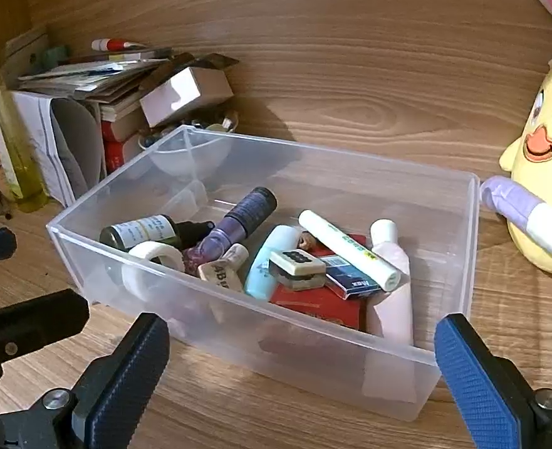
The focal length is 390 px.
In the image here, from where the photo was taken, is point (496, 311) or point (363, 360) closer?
point (363, 360)

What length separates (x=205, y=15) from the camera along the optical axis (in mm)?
373

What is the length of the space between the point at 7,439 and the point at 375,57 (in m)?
0.379

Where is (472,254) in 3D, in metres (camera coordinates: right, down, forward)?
(0.104, 0.016, 0.187)

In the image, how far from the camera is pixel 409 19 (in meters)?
0.304

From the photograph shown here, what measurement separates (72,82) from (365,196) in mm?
303

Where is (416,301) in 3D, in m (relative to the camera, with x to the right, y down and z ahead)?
(0.098, 0.055, 0.257)

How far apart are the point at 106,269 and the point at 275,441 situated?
14.3cm

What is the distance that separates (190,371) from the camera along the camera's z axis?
0.749 ft

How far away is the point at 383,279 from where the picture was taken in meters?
0.242

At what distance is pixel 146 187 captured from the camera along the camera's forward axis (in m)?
0.310

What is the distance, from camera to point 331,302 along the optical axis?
0.232 m

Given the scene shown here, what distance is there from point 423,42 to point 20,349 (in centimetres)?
36.9

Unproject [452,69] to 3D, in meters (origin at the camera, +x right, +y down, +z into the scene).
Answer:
(0.163, -0.145, 0.315)

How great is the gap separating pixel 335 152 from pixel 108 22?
356 millimetres

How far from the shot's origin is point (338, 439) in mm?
184

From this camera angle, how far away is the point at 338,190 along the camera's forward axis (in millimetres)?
305

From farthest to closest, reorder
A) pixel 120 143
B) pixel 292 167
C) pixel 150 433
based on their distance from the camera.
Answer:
1. pixel 120 143
2. pixel 292 167
3. pixel 150 433

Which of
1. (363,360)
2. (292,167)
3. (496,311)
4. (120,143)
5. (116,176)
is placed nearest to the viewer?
(363,360)

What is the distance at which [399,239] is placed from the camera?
30.4 cm

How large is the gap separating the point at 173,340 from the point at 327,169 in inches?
6.70

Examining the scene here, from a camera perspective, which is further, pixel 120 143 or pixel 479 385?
pixel 120 143

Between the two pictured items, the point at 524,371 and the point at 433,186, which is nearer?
the point at 524,371
